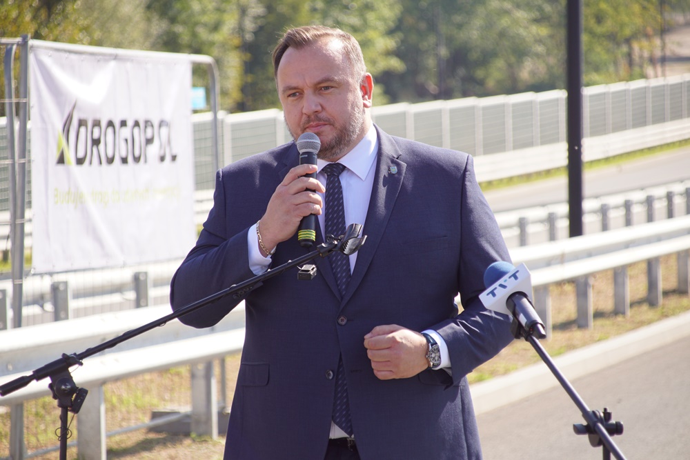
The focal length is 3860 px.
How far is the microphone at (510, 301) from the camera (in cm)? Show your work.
Edge pixels: (498, 261), (519, 339)
True span across the view ≈ 15.9 cm
Span in the image = √((519 − 498)² + (339 − 261)²) = 81 px
Depth = focal length × true span ÷ span in the image = 3860 × 15.9 ÷ 81 = 757.7 cm
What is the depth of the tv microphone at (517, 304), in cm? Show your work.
Edge pixels: (498, 261), (519, 338)
True span across the view ≈ 15.9 cm
Span in the image = √((519 − 498)² + (338 − 261)²) = 80 px
Depth = focal length × true span ÷ span in the image = 3860 × 15.9 ÷ 80 = 767.2 cm
